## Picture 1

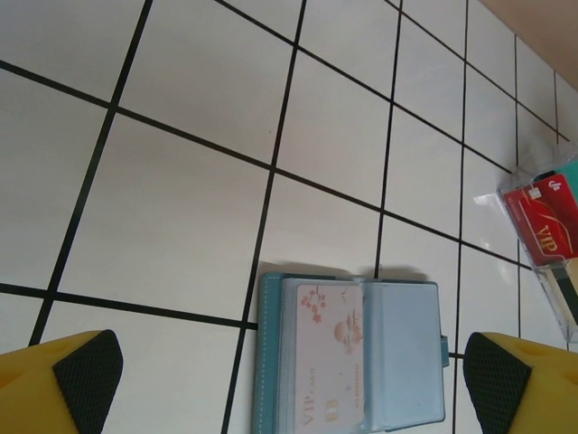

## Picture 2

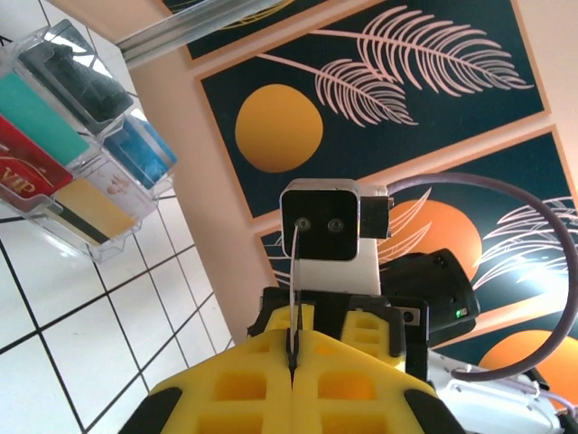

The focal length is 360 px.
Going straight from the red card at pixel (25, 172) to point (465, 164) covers 28 inches.
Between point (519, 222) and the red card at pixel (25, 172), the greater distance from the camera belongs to point (519, 222).
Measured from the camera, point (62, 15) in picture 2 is 20 inches away.
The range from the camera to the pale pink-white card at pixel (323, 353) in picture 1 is 9 inches.
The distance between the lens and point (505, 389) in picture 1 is 3 inches.
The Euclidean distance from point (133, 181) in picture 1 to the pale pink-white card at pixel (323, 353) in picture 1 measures 6 inches.
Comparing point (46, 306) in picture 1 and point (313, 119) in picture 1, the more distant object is point (313, 119) in picture 1.
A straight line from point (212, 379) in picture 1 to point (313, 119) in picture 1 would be 7 inches long.
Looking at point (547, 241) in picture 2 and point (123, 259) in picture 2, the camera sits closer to point (123, 259) in picture 2.
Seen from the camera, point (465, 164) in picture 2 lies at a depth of 28 inches.
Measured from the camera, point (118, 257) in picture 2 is 18 inches away.
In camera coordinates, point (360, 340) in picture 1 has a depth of 9 inches.
